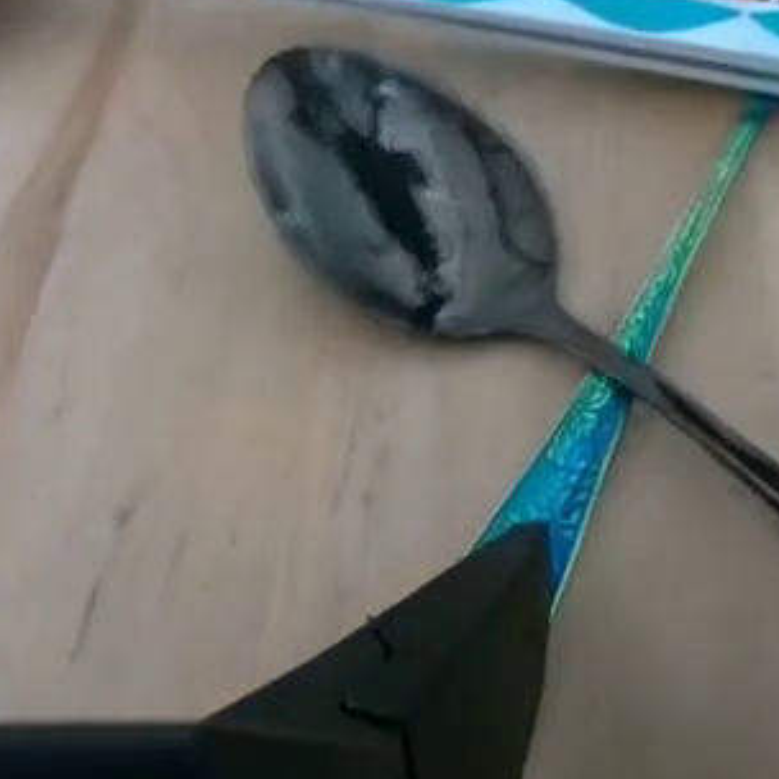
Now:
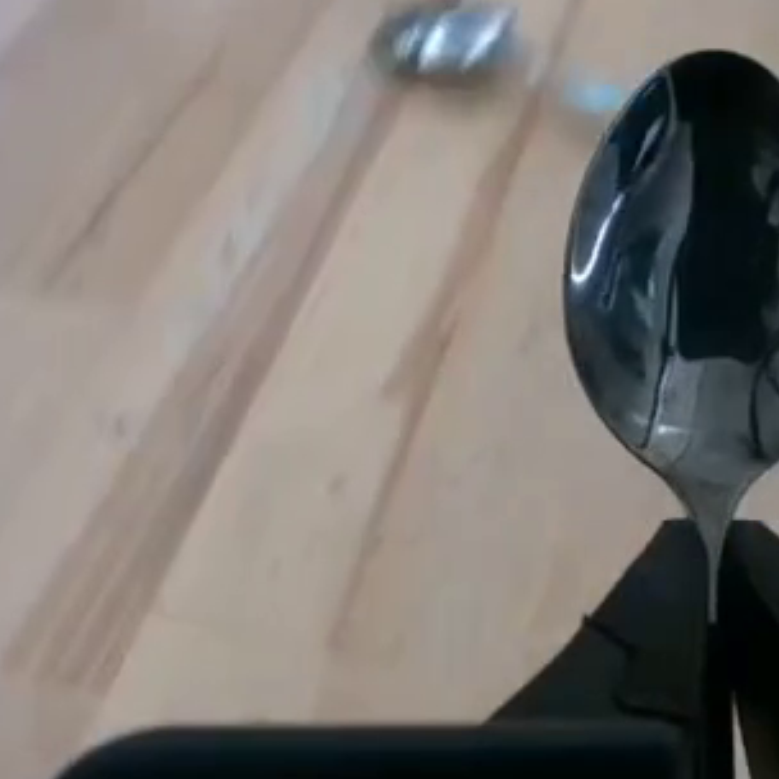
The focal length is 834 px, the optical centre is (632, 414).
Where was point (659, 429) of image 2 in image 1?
moved
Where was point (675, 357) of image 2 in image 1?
moved
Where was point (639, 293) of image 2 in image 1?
moved
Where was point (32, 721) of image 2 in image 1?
out of view
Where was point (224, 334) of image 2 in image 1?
out of view
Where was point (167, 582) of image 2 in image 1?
out of view
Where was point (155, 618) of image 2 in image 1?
out of view
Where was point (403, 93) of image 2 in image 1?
out of view
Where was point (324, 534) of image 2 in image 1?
out of view
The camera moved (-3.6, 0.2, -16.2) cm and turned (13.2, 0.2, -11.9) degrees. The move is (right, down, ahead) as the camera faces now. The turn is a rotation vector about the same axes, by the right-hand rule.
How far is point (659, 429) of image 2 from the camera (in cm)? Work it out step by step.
Same point in image 1: it moved, so can't triangulate
Estimated depth ≈ 10.7 cm
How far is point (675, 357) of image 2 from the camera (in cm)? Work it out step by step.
Same point in image 1: it moved, so can't triangulate
Estimated depth ≈ 10.7 cm
